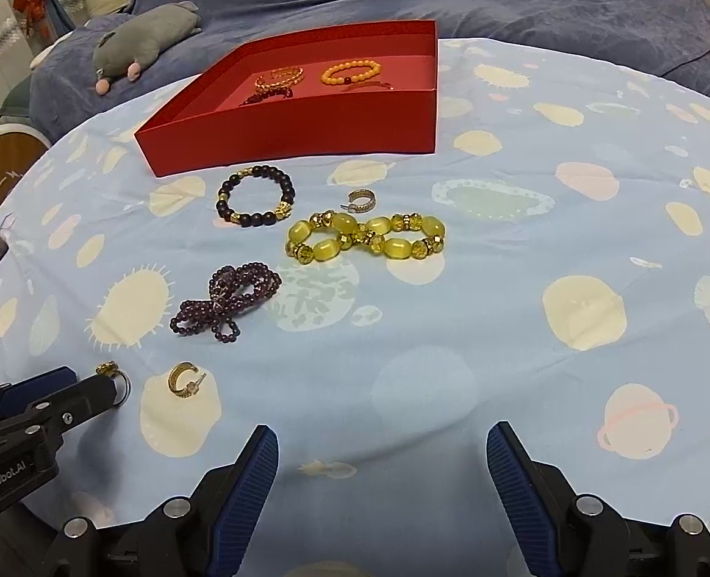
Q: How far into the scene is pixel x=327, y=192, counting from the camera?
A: 233 millimetres
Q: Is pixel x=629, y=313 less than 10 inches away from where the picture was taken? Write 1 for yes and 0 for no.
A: 1
